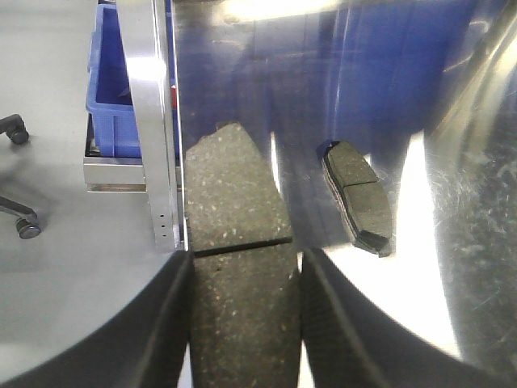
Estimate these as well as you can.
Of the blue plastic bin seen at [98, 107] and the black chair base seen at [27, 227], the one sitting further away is the black chair base.
